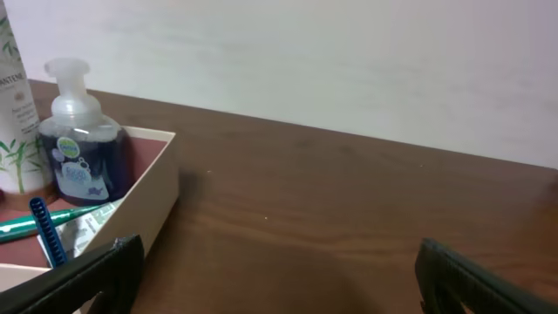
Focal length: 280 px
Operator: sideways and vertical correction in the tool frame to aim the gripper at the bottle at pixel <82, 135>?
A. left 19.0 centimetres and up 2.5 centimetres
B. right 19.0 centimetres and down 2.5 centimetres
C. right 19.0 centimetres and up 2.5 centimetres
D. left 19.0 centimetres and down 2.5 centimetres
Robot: D. left 19.0 centimetres and down 2.5 centimetres
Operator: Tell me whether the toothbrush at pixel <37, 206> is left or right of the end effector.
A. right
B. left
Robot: B. left
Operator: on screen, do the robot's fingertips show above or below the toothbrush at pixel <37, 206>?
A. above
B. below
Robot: B. below
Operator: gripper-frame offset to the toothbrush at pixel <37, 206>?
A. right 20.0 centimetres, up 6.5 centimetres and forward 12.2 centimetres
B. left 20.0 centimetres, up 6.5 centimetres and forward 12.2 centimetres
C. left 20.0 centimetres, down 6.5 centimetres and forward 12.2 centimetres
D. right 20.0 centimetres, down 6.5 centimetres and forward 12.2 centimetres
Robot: C. left 20.0 centimetres, down 6.5 centimetres and forward 12.2 centimetres
